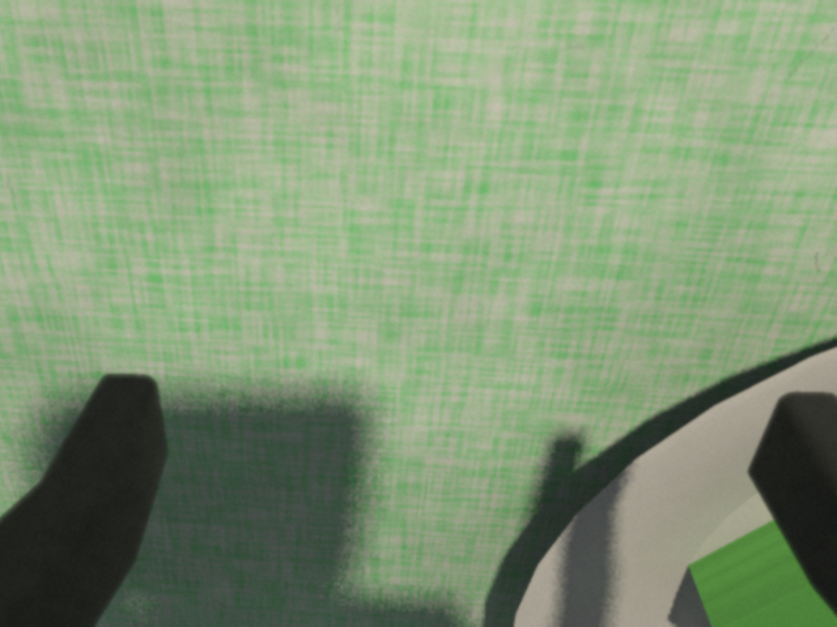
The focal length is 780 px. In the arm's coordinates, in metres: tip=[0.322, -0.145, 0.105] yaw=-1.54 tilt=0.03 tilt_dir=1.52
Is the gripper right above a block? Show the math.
Block: pixel (759, 584)
Going straight down, the gripper lands at: (436, 204)
Error right in the image ≈ 0.084 m
Error up in the image ≈ -0.090 m
Image right, in the arm's axes = (cos(yaw), sin(yaw)) = (cos(-1.54), sin(-1.54)) = (0.031, -1.000)
Image up, in the arm's axes = (-sin(yaw), cos(yaw)) = (1.000, 0.031)
Move = error right · image right + error up · image up = 0.084 · (0.031, -1.000) + (-0.090) · (1.000, 0.031) = (-0.087, -0.087) m
Goal = tip + move = (0.322, -0.145) + (-0.087, -0.087) = (0.235, -0.232) m
Distance to move = √((-0.087)² + (-0.087)²) = 0.123 m
Lined up (within 0.02 m)? 0.123 ≥ 0.02, so no
